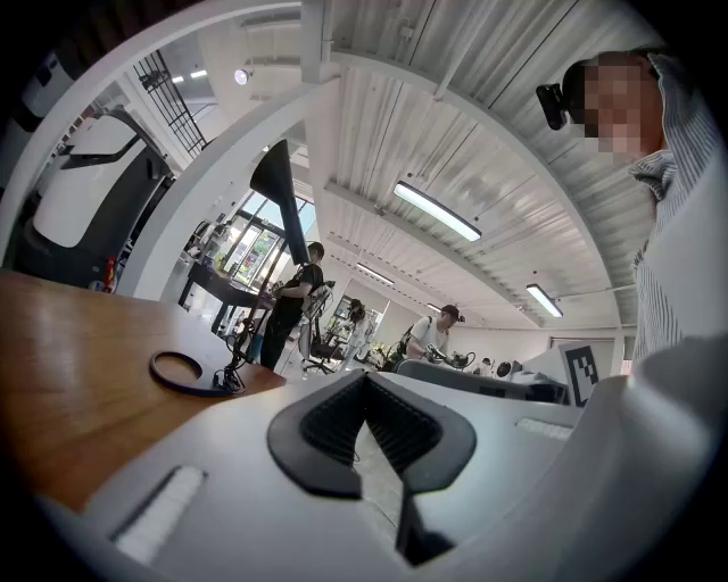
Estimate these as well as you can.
- I wonder if the point at x=501, y=315 is further away from the camera than the point at x=519, y=256. True or false?
- True.
- Tell me how far into the scene the point at x=366, y=232 sits, measured from the camera.
- 3.68 meters.
- How far is the point at x=304, y=317 from the point at x=356, y=206?
- 1.99 meters.
- what is distance of the point at x=380, y=234 to the camera
- 3.51 meters.
- Which sits in front relative to the camera, the point at x=399, y=188 or the point at x=356, y=206?
- The point at x=399, y=188.
- Give me the range from the camera to the point at x=304, y=317.
- 1.72 meters.
